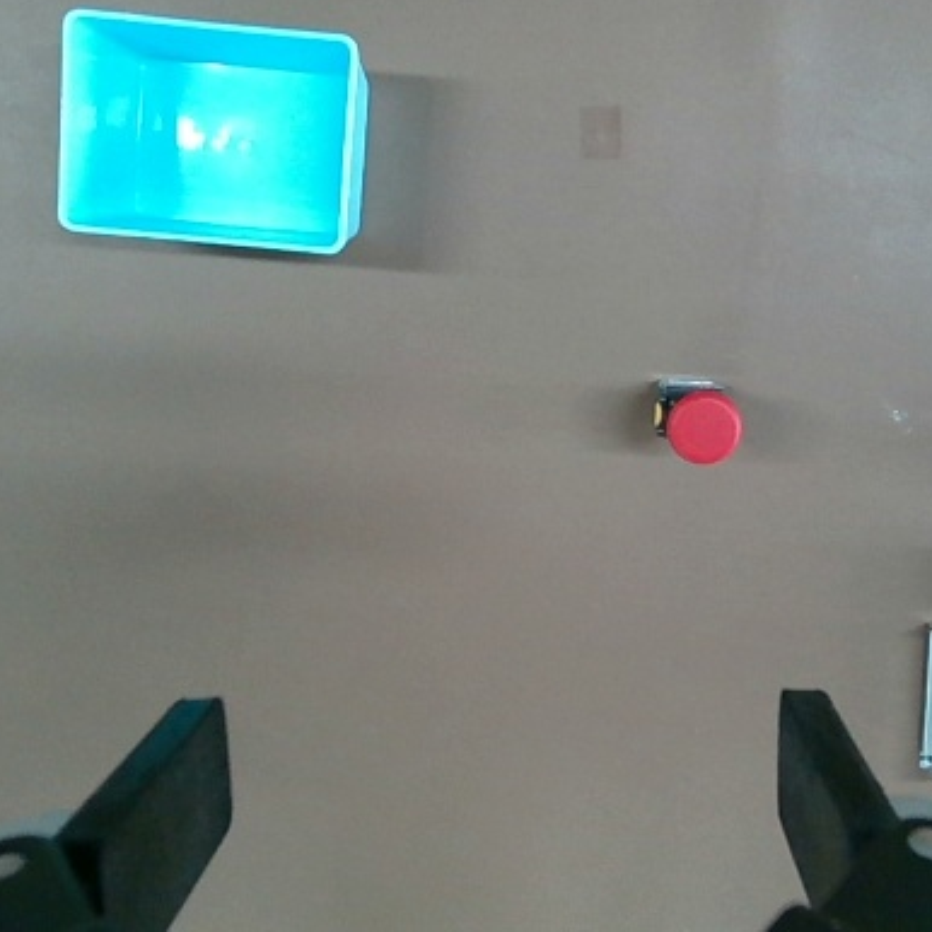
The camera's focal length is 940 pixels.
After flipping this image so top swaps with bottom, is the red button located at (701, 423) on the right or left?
right
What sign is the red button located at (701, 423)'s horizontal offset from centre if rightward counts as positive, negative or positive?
positive
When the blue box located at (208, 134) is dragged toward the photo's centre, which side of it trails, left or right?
left
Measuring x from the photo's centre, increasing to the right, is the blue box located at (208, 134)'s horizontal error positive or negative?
negative
